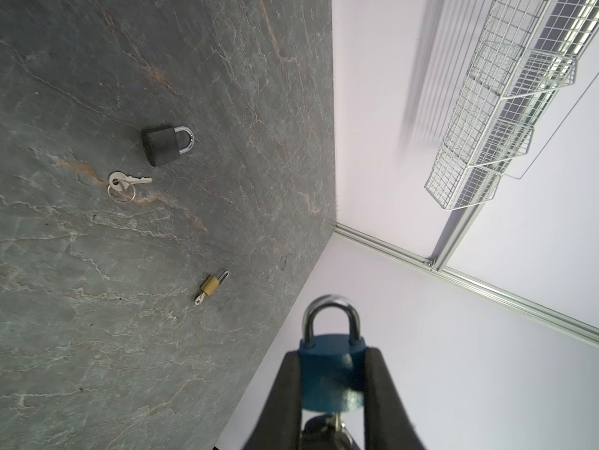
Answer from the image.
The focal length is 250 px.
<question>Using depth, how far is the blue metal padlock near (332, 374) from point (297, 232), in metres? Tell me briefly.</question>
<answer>Just about 0.564 metres.</answer>
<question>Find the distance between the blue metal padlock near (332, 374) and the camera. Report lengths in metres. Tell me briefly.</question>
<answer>Depth: 0.087 metres.</answer>
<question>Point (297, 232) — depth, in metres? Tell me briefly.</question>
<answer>The camera is 0.651 metres from point (297, 232).</answer>
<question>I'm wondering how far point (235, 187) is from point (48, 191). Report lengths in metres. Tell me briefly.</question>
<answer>Close to 0.205 metres.</answer>
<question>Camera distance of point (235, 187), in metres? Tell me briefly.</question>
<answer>It's about 0.394 metres away.</answer>
